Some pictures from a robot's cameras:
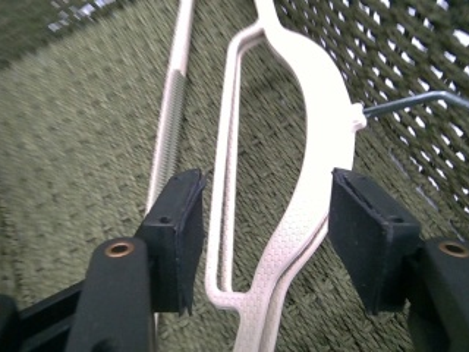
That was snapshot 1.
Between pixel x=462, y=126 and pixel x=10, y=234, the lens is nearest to pixel x=462, y=126.
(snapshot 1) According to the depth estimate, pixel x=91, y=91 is 251 mm from the camera.
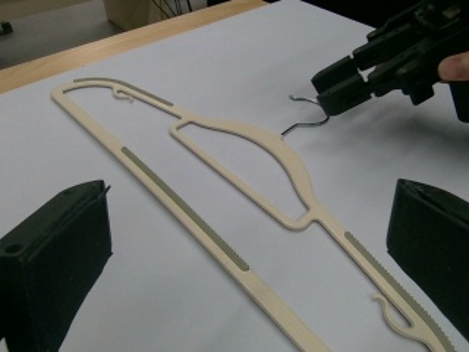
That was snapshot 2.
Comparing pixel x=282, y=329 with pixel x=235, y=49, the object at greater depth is pixel x=235, y=49.
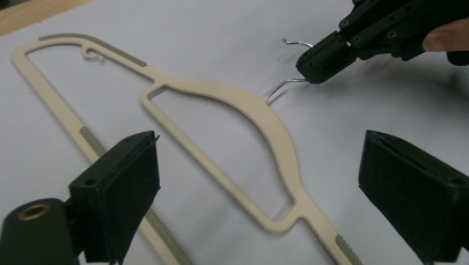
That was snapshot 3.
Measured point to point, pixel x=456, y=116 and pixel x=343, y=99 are 94 mm apart.
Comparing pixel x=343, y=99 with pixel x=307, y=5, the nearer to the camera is pixel x=343, y=99.
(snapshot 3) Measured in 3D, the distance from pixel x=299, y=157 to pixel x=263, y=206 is 47 mm.
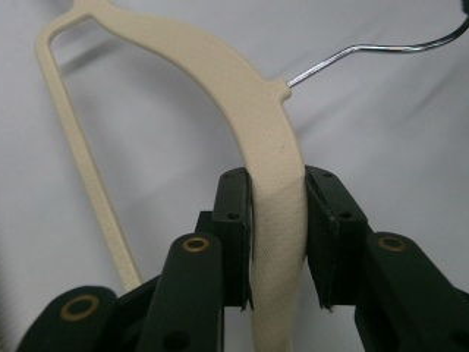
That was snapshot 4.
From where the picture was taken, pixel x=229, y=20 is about 157 mm away.
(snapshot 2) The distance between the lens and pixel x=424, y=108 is 352 mm.
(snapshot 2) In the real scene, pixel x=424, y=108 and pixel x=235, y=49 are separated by 235 mm, point to point.
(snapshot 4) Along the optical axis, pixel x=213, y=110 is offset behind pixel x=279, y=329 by 51 mm.
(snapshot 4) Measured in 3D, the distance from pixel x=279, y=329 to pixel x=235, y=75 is 73 mm.
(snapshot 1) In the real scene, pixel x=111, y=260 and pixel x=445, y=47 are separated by 153 mm, point to point.
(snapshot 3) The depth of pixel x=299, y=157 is 186 mm.
